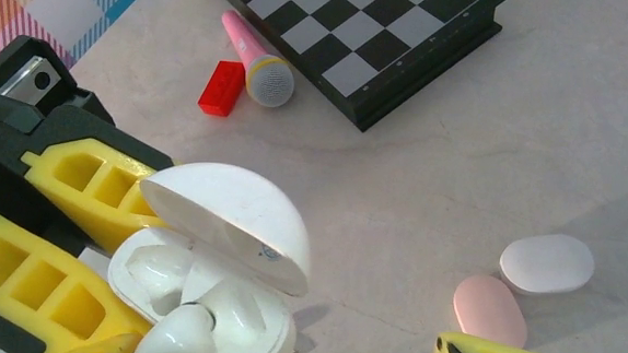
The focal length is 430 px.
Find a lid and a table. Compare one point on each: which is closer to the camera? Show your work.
Lid: pixel (228, 225), depth: about 9.2 cm
Table: pixel (430, 149), depth: about 40.0 cm
Compare the depths: 9.2 < 40.0
Closer: lid
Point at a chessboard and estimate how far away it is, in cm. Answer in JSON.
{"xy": [359, 7], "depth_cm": 45.0}
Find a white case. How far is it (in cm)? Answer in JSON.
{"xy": [547, 262], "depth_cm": 30.4}
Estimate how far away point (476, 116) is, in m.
0.40
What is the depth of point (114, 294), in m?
0.11
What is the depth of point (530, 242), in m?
0.31
